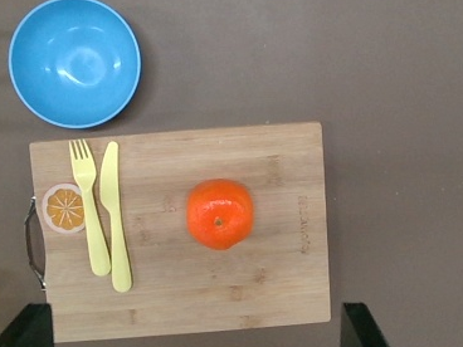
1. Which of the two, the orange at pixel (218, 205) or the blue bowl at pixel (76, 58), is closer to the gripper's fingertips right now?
the orange
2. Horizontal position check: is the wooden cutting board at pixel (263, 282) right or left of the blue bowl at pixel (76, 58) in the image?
right
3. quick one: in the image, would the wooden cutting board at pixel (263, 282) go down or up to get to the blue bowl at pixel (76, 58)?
up
